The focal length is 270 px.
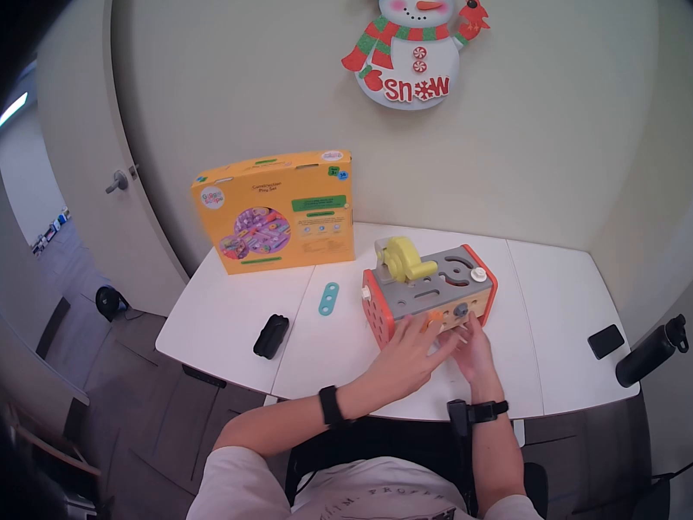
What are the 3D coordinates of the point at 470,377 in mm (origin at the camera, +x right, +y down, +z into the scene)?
(218, 213, 408)

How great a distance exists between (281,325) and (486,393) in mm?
469

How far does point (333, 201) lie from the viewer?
24.90 inches

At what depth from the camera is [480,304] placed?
0.509m

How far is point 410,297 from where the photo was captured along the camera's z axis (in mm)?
473

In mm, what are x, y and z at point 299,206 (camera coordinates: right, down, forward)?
(-117, -130, 636)

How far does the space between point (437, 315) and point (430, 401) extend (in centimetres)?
18.4

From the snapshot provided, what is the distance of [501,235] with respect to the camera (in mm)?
769

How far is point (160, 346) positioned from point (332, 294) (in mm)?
527

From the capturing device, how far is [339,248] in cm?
74.4

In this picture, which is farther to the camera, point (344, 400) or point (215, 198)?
point (215, 198)

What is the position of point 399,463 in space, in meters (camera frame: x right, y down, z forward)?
(0.095, 0.424, 0.428)

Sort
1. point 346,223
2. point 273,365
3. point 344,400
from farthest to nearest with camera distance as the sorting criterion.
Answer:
point 346,223
point 273,365
point 344,400

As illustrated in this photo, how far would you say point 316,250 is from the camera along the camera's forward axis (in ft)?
2.414

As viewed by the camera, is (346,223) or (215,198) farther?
(346,223)

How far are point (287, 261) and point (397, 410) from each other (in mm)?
491

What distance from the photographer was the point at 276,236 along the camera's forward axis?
2.259 ft

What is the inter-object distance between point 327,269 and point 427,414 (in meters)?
0.472

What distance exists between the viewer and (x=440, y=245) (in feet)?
2.532

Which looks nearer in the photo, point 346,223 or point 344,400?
point 344,400

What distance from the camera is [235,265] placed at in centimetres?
74.9

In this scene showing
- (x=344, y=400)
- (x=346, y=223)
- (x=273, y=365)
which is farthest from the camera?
(x=346, y=223)

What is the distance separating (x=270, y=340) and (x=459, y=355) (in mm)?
416
